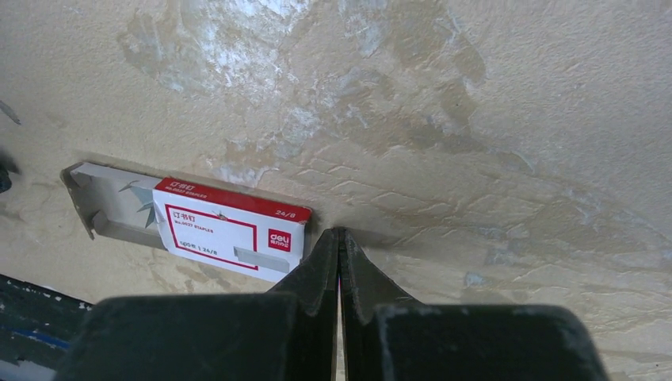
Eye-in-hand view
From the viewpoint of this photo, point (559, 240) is 12.9cm away.
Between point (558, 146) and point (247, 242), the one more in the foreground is point (558, 146).
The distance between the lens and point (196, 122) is 13.6cm.
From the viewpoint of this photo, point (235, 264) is 15.9cm away.
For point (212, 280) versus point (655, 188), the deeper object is point (212, 280).
